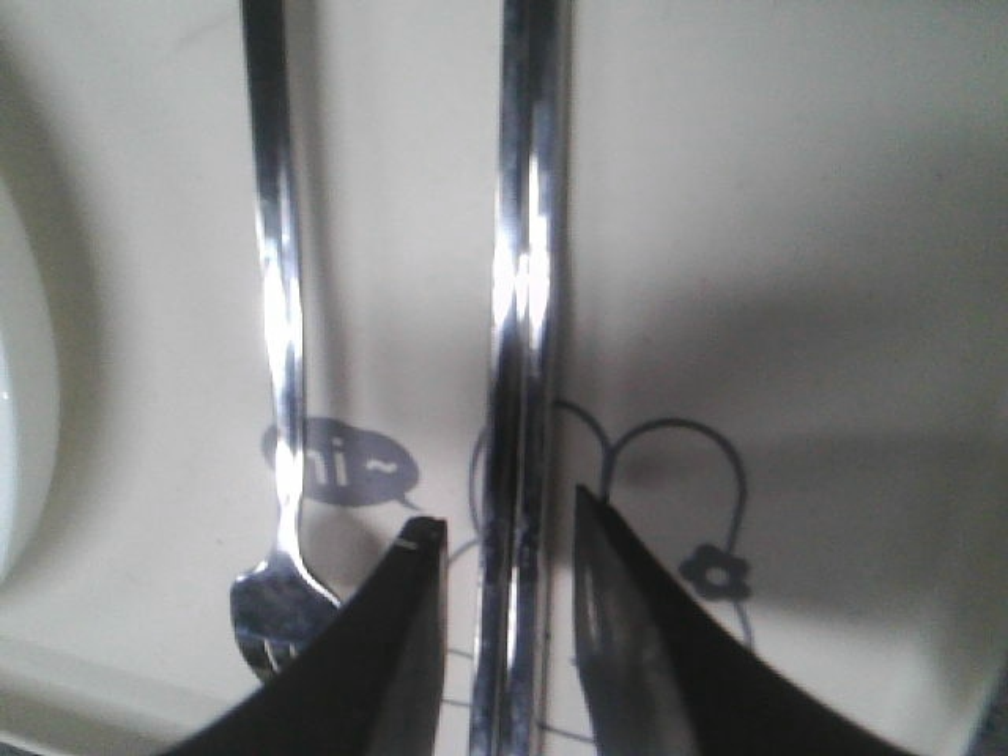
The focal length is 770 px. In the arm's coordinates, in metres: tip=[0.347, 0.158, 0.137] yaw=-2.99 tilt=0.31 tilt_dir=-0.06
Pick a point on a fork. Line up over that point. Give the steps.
Fork: at (281, 605)
Where the gripper would land: (553, 506)
Offset right in the image ~ -0.049 m
Offset up in the image ~ -0.020 m
Image right, in the arm's axes = (cos(yaw), sin(yaw)) = (cos(-2.99), sin(-2.99)) = (-0.989, -0.151)
Image up, in the arm's axes = (-sin(yaw), cos(yaw)) = (0.151, -0.989)
Move = offset right * image right + offset up * image up = -0.049 * (-0.989, -0.151) + (-0.020) * (0.151, -0.989) = (0.045, 0.027) m
New position = tip + move = (0.347, 0.158) + (0.045, 0.027) = (0.392, 0.185) m
Length of the move = sqrt(0.045**2 + 0.027**2) = 0.052 m
Lined up before moving (within 0.02 m)? 0.052 >= 0.02, so no
